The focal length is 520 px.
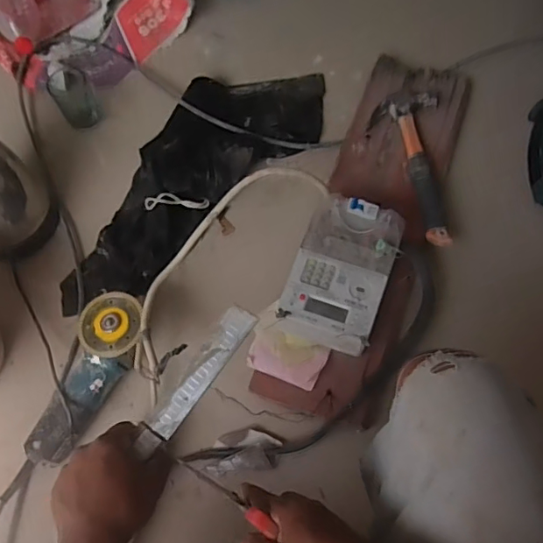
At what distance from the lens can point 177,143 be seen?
937 millimetres

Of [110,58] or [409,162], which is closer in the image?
[409,162]

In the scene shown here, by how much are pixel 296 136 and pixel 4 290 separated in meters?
0.572

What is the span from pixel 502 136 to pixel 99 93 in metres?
0.757

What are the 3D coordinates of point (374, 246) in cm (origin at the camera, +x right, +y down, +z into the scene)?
(14.7, -3.2, 73.7)

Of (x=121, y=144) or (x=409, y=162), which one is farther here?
(x=121, y=144)

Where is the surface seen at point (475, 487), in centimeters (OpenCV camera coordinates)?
(16.4, 17.3, 39.0)

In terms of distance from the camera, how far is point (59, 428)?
2.384 feet

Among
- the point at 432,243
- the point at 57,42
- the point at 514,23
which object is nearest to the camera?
the point at 432,243

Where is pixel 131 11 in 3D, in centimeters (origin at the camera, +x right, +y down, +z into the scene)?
(-27.2, -50.2, 109.6)

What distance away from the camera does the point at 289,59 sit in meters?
1.074

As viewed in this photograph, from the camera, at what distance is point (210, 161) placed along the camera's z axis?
35.65 inches

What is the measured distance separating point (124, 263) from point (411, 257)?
0.471 m

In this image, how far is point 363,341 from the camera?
0.675m

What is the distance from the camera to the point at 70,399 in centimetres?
74.0

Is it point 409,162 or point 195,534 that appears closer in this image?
point 195,534

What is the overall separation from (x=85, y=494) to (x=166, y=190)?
0.593 meters

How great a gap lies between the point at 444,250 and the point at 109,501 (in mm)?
612

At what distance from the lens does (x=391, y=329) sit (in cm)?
78.3

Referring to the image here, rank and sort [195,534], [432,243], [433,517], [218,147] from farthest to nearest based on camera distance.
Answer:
1. [218,147]
2. [432,243]
3. [195,534]
4. [433,517]

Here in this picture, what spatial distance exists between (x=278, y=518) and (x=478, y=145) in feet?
2.456

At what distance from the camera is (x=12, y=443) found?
2.533 feet

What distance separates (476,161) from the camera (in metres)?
0.912
